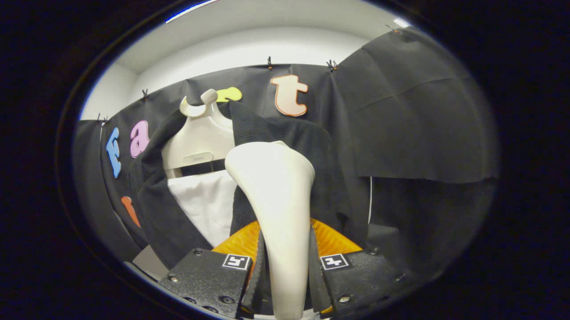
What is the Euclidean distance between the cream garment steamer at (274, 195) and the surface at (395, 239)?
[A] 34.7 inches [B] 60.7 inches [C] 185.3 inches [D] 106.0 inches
[A]
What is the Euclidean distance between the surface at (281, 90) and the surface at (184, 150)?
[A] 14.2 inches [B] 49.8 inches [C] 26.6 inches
[C]
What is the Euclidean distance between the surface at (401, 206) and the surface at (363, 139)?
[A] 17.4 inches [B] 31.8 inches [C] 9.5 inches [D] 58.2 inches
[A]
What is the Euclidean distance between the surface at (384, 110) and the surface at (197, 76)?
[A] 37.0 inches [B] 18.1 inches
[A]
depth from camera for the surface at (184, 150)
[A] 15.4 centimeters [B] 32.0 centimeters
[A]
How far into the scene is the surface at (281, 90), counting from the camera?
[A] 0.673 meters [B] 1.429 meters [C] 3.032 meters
[A]
